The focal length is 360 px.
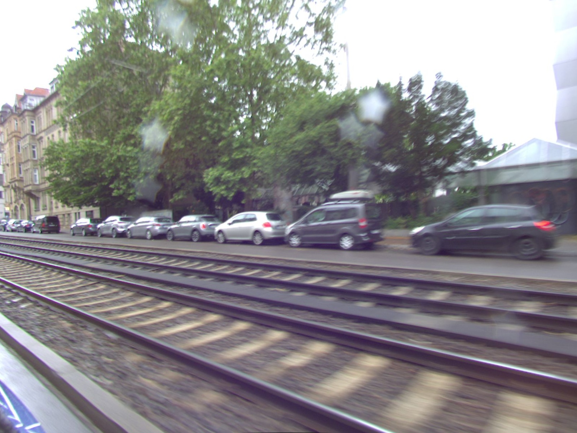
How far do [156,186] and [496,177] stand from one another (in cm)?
2526

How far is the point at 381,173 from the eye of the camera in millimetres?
16783

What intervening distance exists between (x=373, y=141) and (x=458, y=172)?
4.11m

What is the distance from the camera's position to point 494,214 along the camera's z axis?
991 centimetres

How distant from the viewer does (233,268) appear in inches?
380

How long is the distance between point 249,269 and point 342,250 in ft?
14.2

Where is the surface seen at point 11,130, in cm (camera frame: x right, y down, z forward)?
(-4466, -1354, 5810)

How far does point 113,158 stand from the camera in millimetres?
27824

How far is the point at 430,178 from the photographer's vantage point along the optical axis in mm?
17241

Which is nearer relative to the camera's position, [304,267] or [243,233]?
[304,267]

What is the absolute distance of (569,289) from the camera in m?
5.71

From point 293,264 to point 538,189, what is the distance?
1184 centimetres

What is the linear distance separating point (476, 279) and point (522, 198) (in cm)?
1093

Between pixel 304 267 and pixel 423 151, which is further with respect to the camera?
pixel 423 151

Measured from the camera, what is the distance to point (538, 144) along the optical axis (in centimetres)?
1491

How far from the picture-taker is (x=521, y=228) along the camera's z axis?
31.1 feet

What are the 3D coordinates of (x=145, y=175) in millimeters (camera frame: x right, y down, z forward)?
(-10810, -3003, 27156)

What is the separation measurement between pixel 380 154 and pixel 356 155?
108cm

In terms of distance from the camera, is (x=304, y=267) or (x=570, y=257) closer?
(x=304, y=267)

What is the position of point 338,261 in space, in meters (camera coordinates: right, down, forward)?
(1.22, 1.06, 8.82)

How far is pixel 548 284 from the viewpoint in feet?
19.5

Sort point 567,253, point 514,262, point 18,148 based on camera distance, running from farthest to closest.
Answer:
point 18,148
point 567,253
point 514,262

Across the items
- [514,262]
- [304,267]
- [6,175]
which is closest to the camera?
[304,267]
